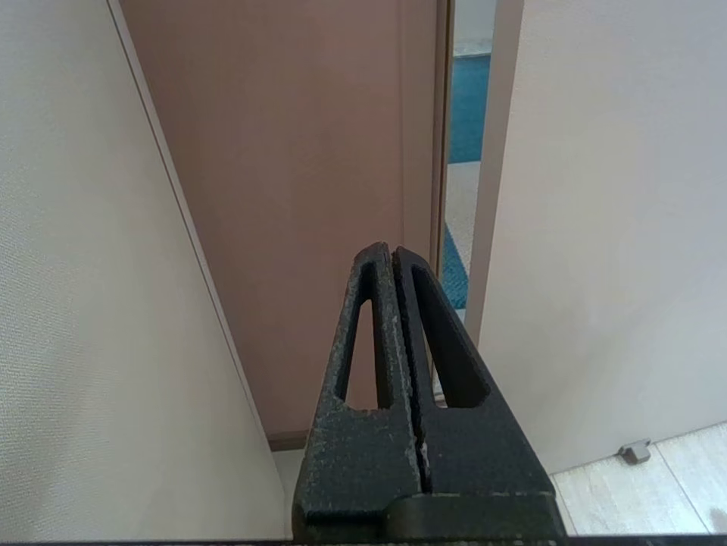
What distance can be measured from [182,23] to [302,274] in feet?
1.15

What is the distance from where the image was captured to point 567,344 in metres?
0.62

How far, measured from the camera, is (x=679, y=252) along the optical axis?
1.839 feet

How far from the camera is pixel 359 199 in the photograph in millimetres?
644

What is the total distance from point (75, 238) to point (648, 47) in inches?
17.20

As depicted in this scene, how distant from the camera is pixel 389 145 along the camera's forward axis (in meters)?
0.60

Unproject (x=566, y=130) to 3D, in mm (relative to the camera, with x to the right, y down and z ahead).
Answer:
(170, -119, 425)

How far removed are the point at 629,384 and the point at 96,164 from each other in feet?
2.40

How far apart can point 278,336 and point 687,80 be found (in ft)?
1.98

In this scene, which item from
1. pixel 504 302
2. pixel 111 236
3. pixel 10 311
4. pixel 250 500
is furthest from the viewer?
pixel 250 500

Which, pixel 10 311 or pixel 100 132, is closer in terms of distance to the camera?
pixel 10 311

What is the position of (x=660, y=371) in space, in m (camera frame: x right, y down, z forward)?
(0.428, 0.143, 0.728)

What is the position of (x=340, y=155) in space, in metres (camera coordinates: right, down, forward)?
(-0.029, -0.141, 0.596)

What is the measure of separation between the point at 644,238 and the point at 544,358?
18.6cm

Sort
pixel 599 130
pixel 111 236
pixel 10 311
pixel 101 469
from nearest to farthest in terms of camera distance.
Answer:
pixel 10 311 → pixel 101 469 → pixel 111 236 → pixel 599 130

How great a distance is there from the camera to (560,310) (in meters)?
0.58

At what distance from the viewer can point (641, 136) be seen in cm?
44.7

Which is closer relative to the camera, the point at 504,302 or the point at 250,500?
the point at 504,302

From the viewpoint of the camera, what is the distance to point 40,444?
9.52 inches

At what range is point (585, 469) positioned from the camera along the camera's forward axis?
890mm

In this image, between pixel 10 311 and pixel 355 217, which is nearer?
pixel 10 311

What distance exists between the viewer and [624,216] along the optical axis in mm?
505

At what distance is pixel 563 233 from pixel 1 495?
0.48 metres
